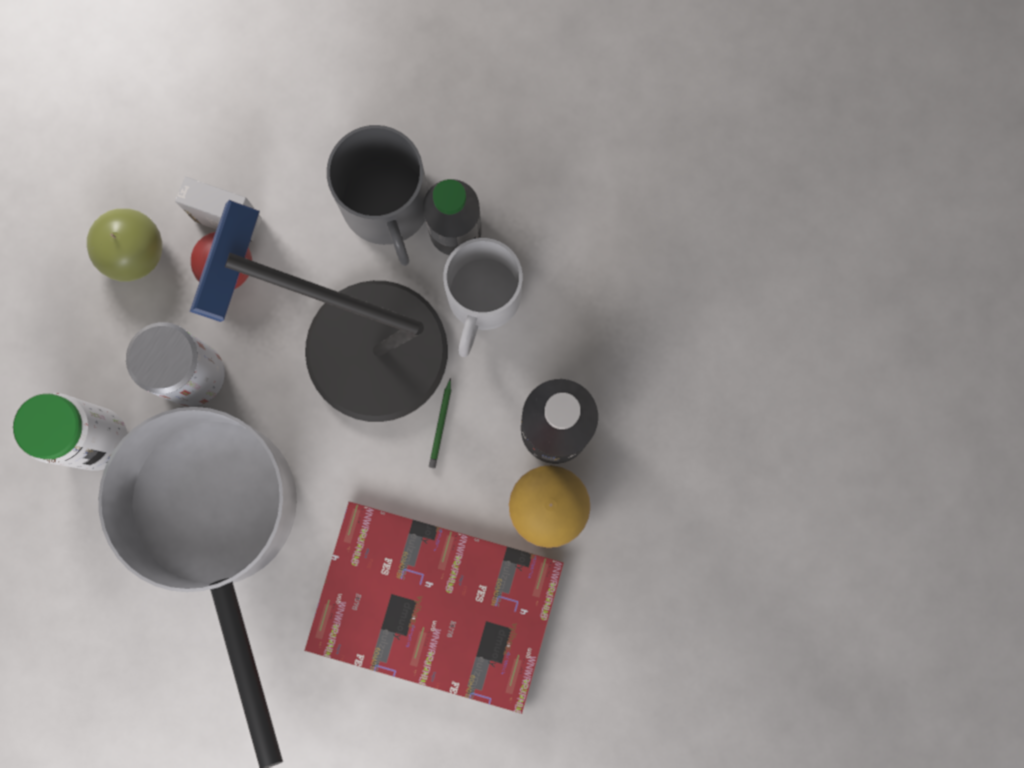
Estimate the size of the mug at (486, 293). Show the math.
Actual size ≈ 9.0 cm
Opposite edges: (474, 239), (494, 328)
Size in pixels = √((494 − 474)² + (328 − 239)²) = 91 px
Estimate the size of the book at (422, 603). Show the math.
Actual size ≈ 21.8 cm
Opposite edges: (326, 576), (542, 638)
Size in pixels = √((542 − 326)² + (638 − 576)²) = 225 px
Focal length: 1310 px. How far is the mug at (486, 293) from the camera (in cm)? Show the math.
Depth = focal length × actual size ÷ size in pixels = 1310 × 9.0 ÷ 91 = 129.6 cm
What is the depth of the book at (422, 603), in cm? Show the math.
Depth = focal length × actual size ÷ size in pixels = 1310 × 21.8 ÷ 225 = 126.9 cm
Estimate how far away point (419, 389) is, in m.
1.297
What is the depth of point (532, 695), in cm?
128.0
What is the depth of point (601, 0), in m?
1.365
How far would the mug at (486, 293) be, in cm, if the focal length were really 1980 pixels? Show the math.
Depth = focal length × actual size ÷ size in pixels = 1980 × 9.0 ÷ 91 = 195.8 cm
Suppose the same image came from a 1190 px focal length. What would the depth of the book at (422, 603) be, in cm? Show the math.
Depth = focal length × actual size ÷ size in pixels = 1190 × 21.8 ÷ 225 = 115.3 cm
